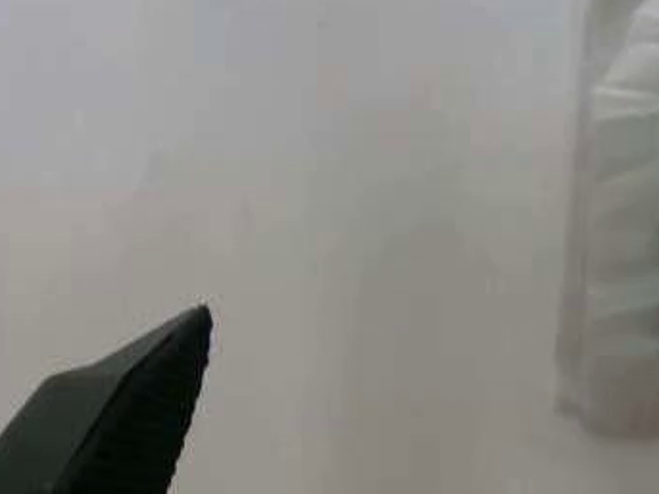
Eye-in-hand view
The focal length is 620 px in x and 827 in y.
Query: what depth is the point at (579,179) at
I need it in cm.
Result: It's roughly 43.4 centimeters from the lens.
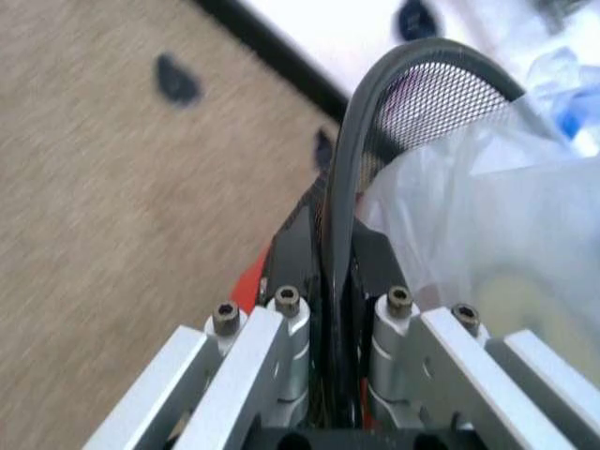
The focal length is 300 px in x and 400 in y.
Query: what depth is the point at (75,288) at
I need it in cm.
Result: It's roughly 28.9 centimeters from the lens.
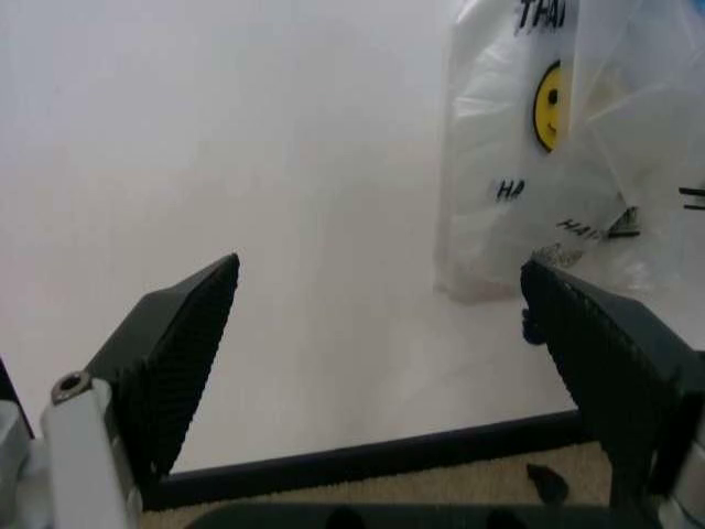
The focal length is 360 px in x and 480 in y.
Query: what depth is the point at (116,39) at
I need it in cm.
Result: It's roughly 39.5 centimeters from the lens.
